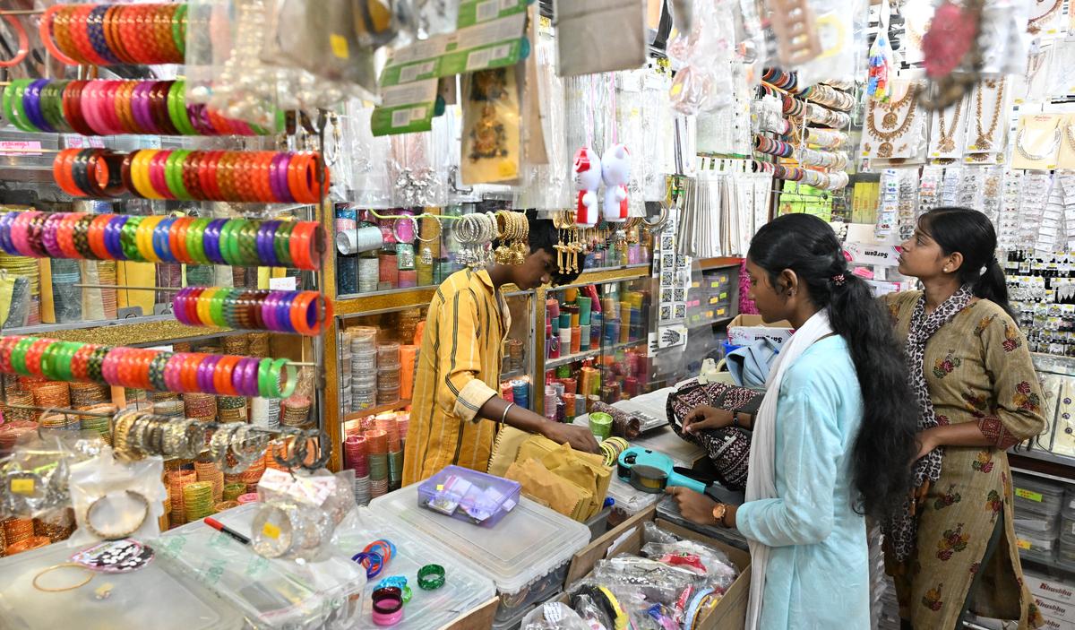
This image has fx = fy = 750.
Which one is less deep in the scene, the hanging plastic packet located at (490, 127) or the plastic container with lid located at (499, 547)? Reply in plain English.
Checking the hanging plastic packet located at (490, 127) against the plastic container with lid located at (499, 547), the one with less depth is the hanging plastic packet.
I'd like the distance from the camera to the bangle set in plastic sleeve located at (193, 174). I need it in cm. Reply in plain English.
The camera sees the bangle set in plastic sleeve located at (193, 174) at a depth of 88.8 cm.
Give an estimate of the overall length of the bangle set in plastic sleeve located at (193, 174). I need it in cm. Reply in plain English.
The longest measurement of the bangle set in plastic sleeve located at (193, 174) is around 32.8 cm.
